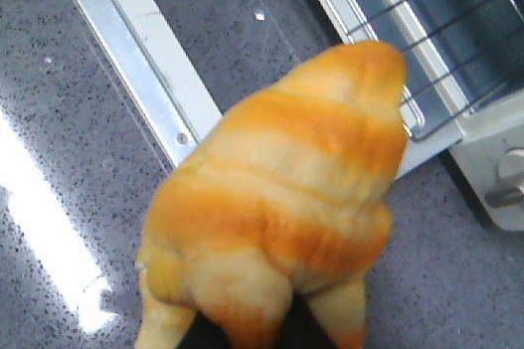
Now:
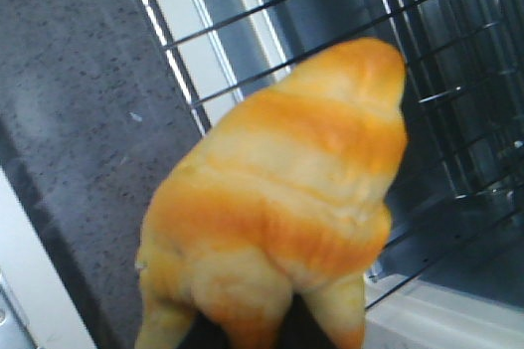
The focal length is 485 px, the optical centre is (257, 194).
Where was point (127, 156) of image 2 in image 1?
[258, 45]
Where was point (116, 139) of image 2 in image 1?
[249, 33]
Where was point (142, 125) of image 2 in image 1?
[266, 22]
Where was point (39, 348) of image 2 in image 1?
hidden
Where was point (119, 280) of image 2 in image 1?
hidden
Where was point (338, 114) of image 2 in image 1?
moved
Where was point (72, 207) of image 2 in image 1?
[222, 83]
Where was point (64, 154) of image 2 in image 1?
[213, 45]
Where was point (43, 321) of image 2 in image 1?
hidden
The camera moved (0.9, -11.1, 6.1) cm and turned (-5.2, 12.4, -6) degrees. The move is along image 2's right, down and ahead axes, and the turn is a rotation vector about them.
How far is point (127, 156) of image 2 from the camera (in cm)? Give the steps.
Same point in image 1: (258, 45)
Lens distortion: small
With the camera's turn undone = (258, 45) rotated by (5.2, -12.4, 6) degrees = (169, -13)
Parallax in y = -13 - 156 = -169 px
Pixels from centre = -13 - 194 = -207 px
Depth = (focal length * move down - pixels from centre * move ahead) / parallax = (485 * (-11.1) - (-207) * 6.1) / (-169) = (-5383.5 - (-1262.7)) / (-169) = -4120.8 / (-169) = 24.4 cm
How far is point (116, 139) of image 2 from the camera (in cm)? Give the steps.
Same point in image 1: (249, 33)
Lens distortion: small
With the camera's turn undone = (249, 33) rotated by (5.2, -12.4, 6) degrees = (160, -28)
Parallax in y = -28 - 139 = -167 px
Pixels from centre = -28 - 194 = -222 px
Depth = (focal length * move down - pixels from centre * move ahead) / parallax = (485 * (-11.1) - (-222) * 6.1) / (-167) = (-5383.5 - (-1354.2)) / (-167) = -4029.3 / (-167) = 24.1 cm
